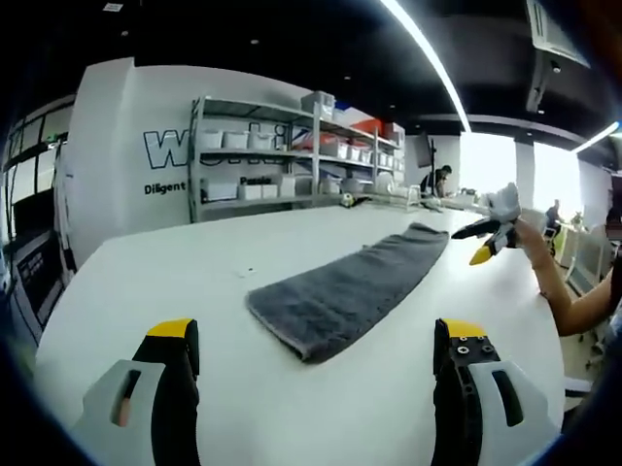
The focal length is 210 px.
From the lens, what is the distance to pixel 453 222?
38.38 inches

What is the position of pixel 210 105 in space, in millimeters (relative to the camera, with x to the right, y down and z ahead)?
(-1134, -1377, 1712)

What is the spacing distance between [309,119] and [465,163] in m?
4.993

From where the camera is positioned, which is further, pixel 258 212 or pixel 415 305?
pixel 258 212

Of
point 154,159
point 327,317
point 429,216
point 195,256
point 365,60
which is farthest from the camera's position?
point 365,60

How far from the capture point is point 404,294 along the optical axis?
0.310 metres

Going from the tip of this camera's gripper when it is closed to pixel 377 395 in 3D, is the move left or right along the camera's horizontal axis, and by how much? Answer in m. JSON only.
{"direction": "right", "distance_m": 0.061}

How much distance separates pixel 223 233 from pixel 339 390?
655 millimetres

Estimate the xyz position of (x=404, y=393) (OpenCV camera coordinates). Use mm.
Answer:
(85, 154, 136)

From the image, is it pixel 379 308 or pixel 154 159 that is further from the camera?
pixel 154 159

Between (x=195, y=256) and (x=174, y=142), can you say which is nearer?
(x=195, y=256)

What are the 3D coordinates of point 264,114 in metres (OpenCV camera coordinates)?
(-0.650, -1.535, 2.308)

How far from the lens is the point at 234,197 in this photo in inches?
89.82

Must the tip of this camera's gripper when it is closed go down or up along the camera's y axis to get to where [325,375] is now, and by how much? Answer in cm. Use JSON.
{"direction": "down", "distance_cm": 9.3}

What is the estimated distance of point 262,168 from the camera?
278.0cm

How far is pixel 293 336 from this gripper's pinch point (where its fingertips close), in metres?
0.121

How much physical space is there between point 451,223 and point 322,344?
1.068 metres

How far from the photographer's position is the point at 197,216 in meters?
1.828

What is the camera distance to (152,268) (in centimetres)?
36.7

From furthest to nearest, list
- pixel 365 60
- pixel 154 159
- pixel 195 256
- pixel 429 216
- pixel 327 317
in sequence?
pixel 365 60 → pixel 154 159 → pixel 429 216 → pixel 195 256 → pixel 327 317

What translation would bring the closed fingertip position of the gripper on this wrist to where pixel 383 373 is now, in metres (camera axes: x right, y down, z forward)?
(0.073, 0.095, 0.043)

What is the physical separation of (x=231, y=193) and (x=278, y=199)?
577 millimetres

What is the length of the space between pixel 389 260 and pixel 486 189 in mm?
6174

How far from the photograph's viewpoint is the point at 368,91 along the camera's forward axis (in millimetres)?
3294

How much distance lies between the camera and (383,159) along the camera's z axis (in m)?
3.868

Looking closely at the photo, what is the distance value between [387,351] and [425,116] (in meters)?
6.013

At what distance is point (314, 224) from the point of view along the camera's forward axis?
84.1cm
